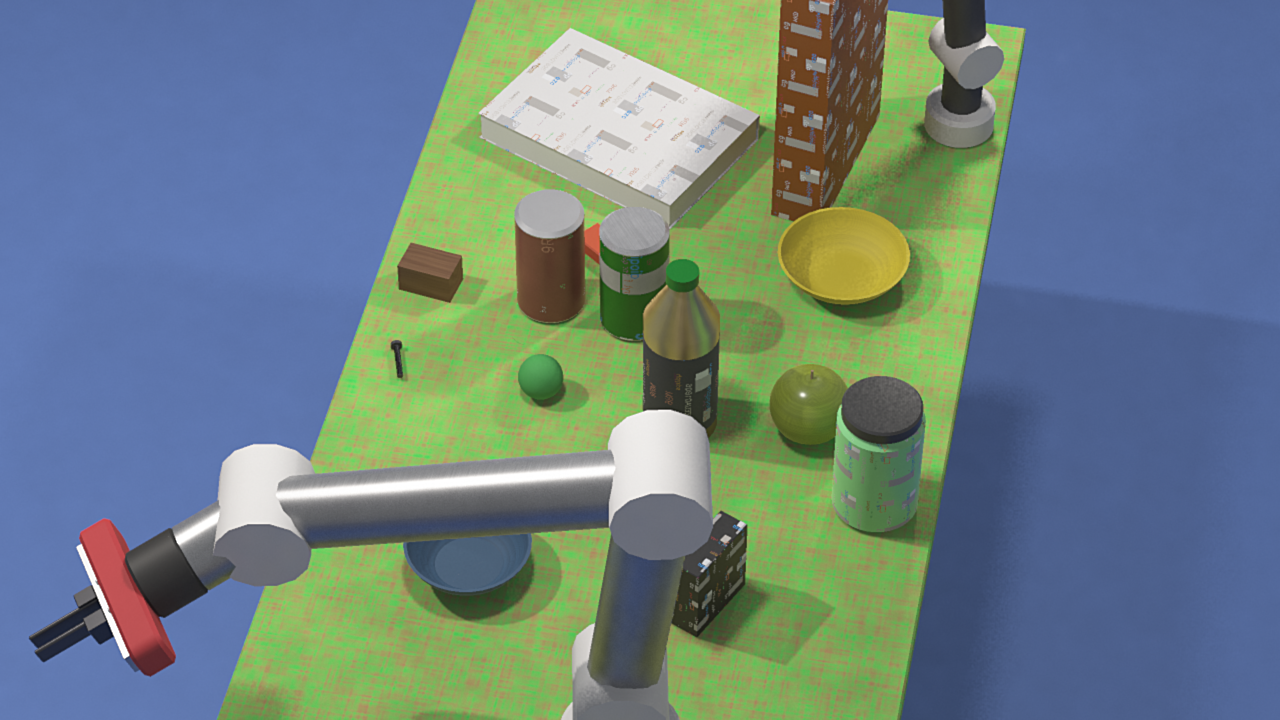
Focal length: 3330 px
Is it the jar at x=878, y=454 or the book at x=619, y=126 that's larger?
The book.

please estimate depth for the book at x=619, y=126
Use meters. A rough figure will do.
Approximately 3.3 m.

